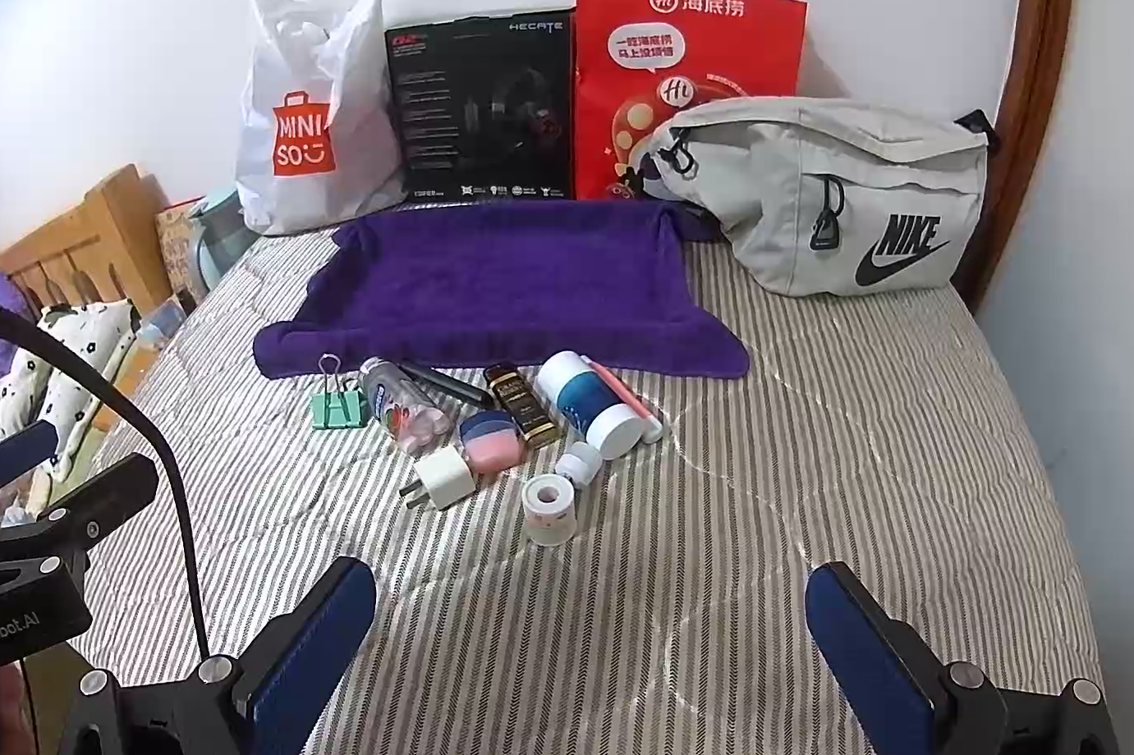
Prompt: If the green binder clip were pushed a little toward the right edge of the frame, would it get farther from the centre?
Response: no

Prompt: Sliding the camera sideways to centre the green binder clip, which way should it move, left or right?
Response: left

